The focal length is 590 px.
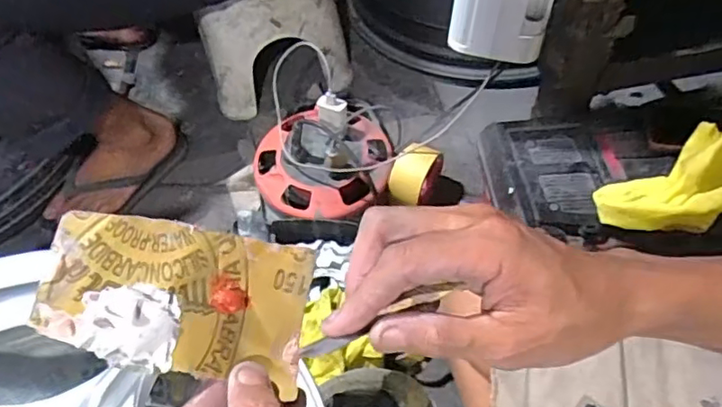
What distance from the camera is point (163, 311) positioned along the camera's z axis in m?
0.24

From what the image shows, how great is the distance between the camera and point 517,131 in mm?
721

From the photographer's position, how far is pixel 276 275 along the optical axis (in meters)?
0.28

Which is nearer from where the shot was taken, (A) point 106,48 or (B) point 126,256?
(B) point 126,256

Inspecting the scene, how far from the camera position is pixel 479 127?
1.00 m

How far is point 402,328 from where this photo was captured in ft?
0.91

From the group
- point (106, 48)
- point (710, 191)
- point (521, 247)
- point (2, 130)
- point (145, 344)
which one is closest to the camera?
point (145, 344)

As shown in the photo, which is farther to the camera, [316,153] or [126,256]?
[316,153]

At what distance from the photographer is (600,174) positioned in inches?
26.74

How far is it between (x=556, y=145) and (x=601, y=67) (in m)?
0.12

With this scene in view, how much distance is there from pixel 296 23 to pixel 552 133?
0.43 m

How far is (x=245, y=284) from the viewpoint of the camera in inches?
10.81

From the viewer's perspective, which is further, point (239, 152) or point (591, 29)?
point (239, 152)

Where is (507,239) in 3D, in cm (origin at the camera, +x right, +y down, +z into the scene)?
(6.8, 1.7, 27.5)

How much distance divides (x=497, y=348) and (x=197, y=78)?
928mm

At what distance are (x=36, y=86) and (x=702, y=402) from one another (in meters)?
0.75

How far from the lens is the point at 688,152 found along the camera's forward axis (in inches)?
25.60

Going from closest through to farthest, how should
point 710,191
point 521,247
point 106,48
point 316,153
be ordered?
point 521,247
point 710,191
point 316,153
point 106,48

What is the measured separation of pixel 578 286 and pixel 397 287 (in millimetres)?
86

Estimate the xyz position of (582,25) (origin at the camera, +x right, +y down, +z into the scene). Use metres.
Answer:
(0.245, -0.197, 0.654)

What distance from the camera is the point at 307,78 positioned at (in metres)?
1.03

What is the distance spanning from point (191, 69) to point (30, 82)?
41.2 centimetres

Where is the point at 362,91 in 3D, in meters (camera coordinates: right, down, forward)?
(0.002, -0.196, 1.032)
